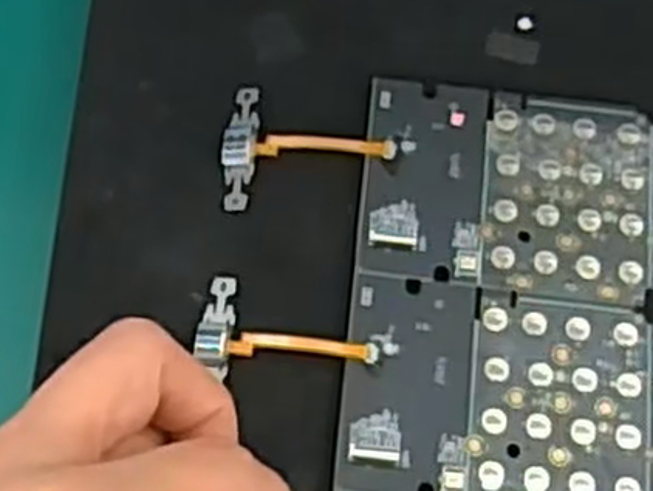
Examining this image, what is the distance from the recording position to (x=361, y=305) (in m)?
0.286

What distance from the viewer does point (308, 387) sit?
0.282 m

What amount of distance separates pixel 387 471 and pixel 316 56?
114mm

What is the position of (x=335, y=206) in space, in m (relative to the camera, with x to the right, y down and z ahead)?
(0.002, -0.010, 0.295)

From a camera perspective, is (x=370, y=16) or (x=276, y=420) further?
(x=370, y=16)

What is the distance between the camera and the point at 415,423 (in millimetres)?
278

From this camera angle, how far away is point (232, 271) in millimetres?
290

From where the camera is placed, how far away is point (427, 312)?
287 millimetres

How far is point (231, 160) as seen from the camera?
0.295 m

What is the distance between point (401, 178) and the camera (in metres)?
0.297

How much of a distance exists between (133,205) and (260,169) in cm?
3.5

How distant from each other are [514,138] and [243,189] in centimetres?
7.4

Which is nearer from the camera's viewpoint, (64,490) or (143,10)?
(64,490)

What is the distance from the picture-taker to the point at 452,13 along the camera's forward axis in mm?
318

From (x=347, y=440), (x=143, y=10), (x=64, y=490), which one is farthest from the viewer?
(x=143, y=10)

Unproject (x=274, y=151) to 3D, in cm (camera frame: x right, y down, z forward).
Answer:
(-1.4, -2.5, 29.8)

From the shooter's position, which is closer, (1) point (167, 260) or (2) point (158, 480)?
(2) point (158, 480)

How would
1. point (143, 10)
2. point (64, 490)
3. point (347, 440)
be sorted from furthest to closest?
point (143, 10) > point (347, 440) > point (64, 490)

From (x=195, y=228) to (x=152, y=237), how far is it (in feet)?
0.038

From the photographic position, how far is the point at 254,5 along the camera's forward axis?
0.312m

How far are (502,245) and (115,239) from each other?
4.01 inches

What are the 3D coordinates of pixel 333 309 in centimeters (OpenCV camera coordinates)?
(0.2, 1.6, 28.6)
